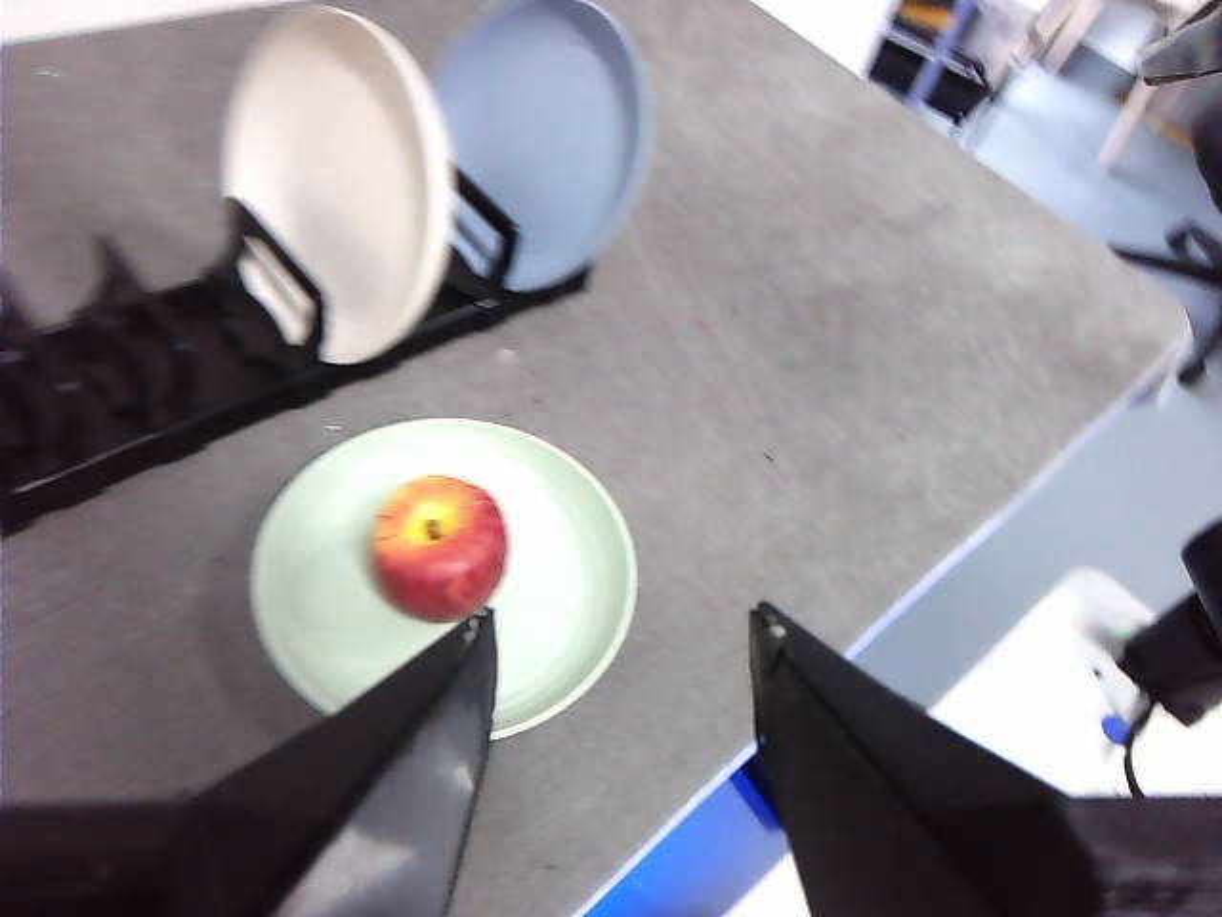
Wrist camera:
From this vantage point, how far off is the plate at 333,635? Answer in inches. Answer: 17.7 inches
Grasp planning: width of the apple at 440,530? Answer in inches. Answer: 2.5 inches
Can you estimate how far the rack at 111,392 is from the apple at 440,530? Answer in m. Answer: 0.217 meters
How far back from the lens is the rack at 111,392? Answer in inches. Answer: 19.2 inches
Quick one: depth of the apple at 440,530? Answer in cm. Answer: 43.1 centimeters
